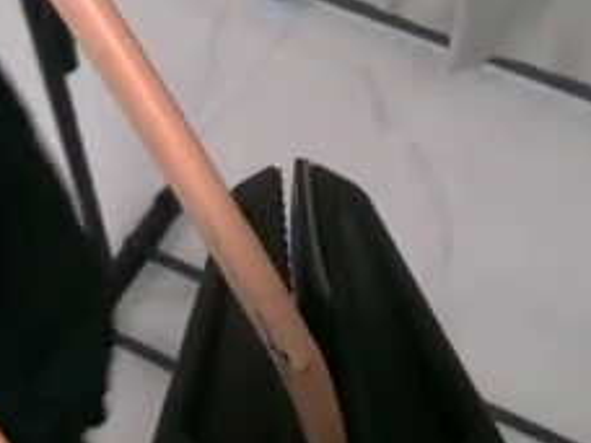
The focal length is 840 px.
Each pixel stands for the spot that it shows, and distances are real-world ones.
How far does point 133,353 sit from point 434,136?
2.004 feet

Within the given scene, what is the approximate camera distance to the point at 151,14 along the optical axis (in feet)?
5.059

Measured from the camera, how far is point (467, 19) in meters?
1.407

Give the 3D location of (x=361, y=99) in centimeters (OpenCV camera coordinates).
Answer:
(10.7, -20.6, 145.4)

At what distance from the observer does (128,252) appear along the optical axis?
1222mm

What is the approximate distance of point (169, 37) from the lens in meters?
1.518

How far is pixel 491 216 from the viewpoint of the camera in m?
1.338

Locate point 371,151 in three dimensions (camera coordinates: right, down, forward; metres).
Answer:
(0.119, -0.113, 1.396)

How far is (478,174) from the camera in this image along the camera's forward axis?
137.8 cm

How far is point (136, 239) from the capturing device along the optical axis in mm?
1238

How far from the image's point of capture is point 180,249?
1269 mm

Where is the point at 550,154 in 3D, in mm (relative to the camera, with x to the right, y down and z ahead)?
(407, -108, 1406)

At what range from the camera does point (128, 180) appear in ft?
4.400
